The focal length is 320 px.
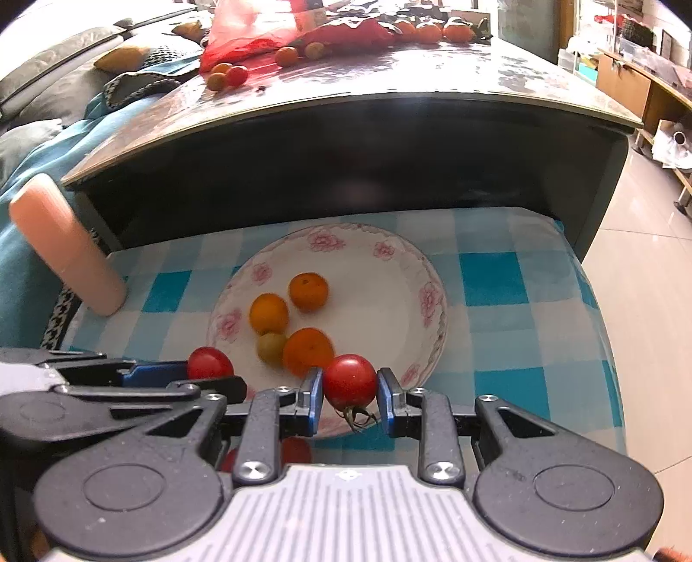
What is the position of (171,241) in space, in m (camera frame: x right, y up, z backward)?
(-0.230, 0.078, -0.370)

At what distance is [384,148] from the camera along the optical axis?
254 millimetres

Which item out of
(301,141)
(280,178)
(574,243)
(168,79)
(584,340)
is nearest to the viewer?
(584,340)

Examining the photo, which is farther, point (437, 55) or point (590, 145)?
point (437, 55)

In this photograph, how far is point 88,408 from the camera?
8.1 centimetres

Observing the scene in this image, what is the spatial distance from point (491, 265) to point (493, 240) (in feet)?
0.10

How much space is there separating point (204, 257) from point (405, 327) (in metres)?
0.24

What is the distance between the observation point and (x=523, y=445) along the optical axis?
2.33 inches

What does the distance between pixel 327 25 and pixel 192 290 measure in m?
0.39

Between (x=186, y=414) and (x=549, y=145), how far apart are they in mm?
320

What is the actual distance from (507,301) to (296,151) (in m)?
0.22

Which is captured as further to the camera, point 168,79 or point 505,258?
point 168,79

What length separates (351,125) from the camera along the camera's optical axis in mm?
235

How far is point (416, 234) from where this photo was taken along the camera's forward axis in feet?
0.97

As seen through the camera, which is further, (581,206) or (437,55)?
(437,55)

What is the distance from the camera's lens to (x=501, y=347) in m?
0.22

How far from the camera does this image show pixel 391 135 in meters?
0.24

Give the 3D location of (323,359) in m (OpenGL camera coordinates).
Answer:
(-0.017, -0.040, -0.215)

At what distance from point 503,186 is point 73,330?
53.2cm

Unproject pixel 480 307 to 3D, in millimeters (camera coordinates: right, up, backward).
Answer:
(109, -5, -247)

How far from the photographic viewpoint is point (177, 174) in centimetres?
28.0

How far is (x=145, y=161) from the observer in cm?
26.2

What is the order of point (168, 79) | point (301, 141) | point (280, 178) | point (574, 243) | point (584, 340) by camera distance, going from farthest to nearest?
point (168, 79)
point (574, 243)
point (280, 178)
point (301, 141)
point (584, 340)
